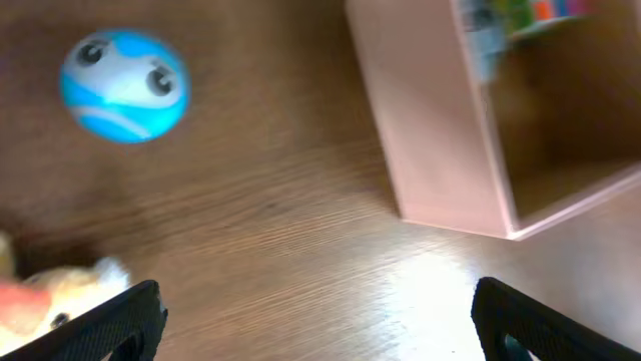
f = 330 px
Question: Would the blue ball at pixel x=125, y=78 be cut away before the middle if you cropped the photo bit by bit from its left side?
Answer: Yes.

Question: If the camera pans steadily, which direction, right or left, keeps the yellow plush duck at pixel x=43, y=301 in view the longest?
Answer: Left.

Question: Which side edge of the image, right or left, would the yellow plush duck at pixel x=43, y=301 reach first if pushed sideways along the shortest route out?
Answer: Left.

